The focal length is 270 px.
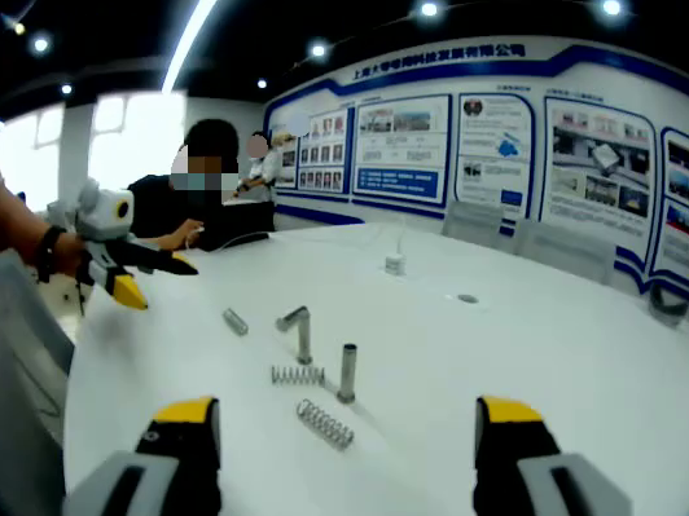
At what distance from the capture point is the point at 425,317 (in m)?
0.380

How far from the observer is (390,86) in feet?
7.876

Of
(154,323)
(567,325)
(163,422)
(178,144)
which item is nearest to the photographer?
(163,422)

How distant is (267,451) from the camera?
0.154 meters

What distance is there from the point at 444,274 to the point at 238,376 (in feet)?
1.592

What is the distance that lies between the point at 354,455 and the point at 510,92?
2.415 meters

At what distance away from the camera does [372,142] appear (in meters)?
2.718

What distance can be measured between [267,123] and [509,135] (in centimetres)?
407.0

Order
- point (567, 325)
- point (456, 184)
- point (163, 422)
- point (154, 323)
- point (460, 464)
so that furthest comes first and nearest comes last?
1. point (456, 184)
2. point (567, 325)
3. point (154, 323)
4. point (460, 464)
5. point (163, 422)

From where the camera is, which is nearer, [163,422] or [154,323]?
[163,422]

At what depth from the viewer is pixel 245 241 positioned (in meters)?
0.765

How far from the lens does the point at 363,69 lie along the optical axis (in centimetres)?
261.6

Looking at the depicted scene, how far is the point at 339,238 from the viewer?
88.2 centimetres

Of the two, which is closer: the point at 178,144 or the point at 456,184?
the point at 456,184

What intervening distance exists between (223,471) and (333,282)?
389mm

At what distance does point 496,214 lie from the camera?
1.725 metres

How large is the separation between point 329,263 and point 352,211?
101.41 inches

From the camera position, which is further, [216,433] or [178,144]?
[178,144]

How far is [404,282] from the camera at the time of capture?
0.522m

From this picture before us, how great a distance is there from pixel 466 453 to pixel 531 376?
147 mm

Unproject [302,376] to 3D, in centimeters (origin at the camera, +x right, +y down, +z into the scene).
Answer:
(-4.1, 11.3, 24.0)

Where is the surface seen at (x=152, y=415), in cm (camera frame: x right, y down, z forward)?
(-16.6, 13.1, 15.9)

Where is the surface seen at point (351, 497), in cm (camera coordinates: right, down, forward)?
(0.4, 15.2, 12.3)
